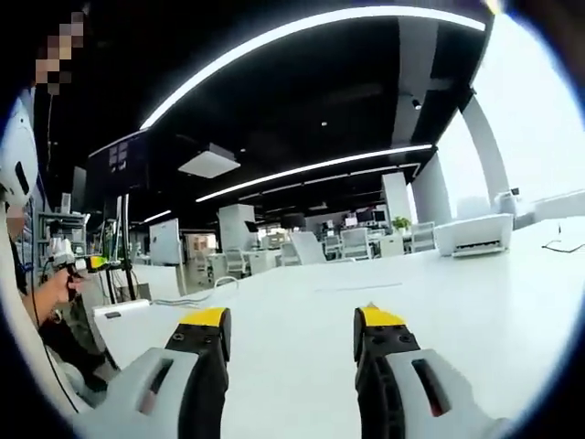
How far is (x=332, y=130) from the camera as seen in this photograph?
3250 millimetres

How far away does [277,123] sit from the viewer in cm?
288.8

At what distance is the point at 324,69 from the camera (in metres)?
1.802

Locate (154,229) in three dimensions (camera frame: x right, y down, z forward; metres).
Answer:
(-2.112, 0.102, 2.422)

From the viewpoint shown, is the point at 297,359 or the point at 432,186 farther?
the point at 432,186

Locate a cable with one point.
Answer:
(193, 302)

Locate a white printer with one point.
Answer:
(475, 236)

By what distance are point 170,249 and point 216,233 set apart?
3293mm

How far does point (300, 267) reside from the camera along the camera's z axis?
1.188 m

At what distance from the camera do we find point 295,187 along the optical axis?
17.235 feet

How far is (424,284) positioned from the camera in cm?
42.8

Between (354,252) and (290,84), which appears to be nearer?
(290,84)

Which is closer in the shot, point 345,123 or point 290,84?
point 290,84

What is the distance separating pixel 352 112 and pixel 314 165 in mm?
1688

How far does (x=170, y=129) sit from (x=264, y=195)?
11.085 ft

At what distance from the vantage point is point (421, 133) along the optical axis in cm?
321.6

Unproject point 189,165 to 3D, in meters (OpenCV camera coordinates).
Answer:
(-1.938, -1.087, 3.165)

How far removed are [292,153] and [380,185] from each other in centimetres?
297.0

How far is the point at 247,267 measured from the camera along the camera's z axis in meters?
3.967
